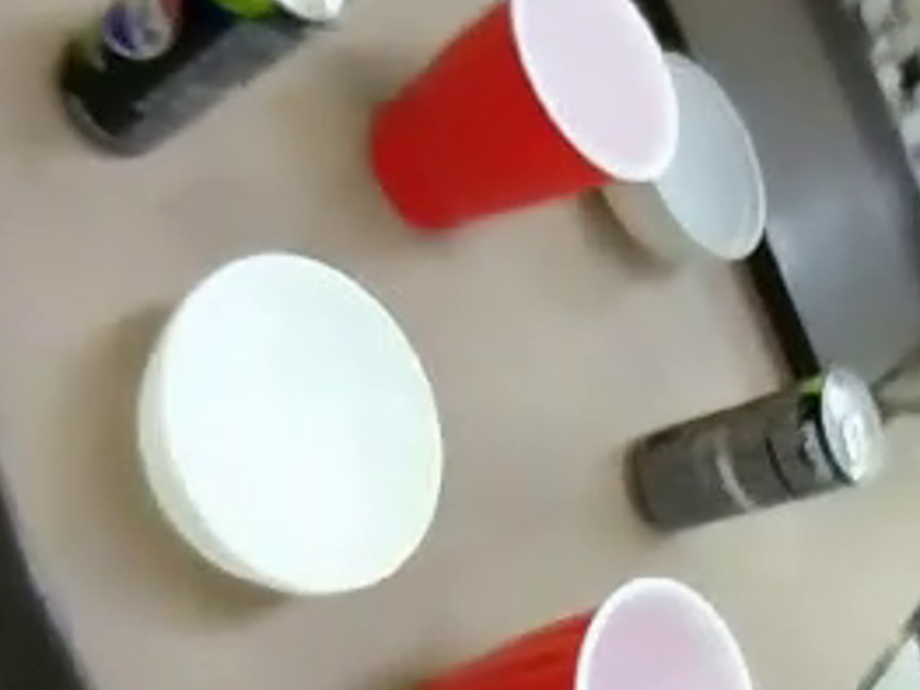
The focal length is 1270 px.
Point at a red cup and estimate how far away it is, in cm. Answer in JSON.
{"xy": [543, 103], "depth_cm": 45.9}
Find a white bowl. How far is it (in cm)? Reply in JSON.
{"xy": [288, 418], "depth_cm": 39.2}
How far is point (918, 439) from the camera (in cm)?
88.9
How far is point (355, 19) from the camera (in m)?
0.548
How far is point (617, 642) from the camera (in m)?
0.423
